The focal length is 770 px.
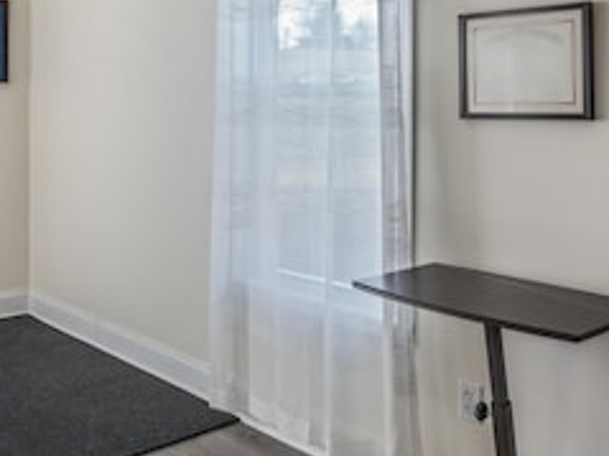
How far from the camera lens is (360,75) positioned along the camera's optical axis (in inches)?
105

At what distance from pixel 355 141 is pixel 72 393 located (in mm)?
1727

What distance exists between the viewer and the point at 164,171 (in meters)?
3.63

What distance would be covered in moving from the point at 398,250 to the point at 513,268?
0.34 metres

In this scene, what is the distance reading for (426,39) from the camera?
2.57 metres

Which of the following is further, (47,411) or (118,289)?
(118,289)

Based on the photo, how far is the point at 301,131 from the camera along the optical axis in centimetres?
288

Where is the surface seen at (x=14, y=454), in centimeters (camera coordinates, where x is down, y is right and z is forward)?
(82, -107, 282)

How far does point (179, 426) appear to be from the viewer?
3.17 meters

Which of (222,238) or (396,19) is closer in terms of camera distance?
(396,19)

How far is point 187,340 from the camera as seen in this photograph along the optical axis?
11.8 ft

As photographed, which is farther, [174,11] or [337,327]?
[174,11]

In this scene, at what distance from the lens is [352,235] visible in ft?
9.09

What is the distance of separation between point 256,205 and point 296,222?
0.22m

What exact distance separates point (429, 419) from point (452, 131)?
0.93 m

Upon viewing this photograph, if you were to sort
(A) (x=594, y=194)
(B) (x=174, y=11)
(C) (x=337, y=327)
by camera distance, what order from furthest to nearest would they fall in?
(B) (x=174, y=11)
(C) (x=337, y=327)
(A) (x=594, y=194)

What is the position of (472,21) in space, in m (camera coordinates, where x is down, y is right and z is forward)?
(-0.64, 0.50, 2.44)

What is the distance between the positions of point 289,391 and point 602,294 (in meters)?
1.22

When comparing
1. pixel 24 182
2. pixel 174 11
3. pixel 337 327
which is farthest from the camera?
pixel 24 182

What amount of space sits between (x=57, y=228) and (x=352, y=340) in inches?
87.7

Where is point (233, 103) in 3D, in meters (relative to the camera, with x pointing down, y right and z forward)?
(-0.50, -0.29, 3.06)

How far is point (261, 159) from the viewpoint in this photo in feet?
9.98

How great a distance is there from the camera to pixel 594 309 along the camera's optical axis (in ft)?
6.95
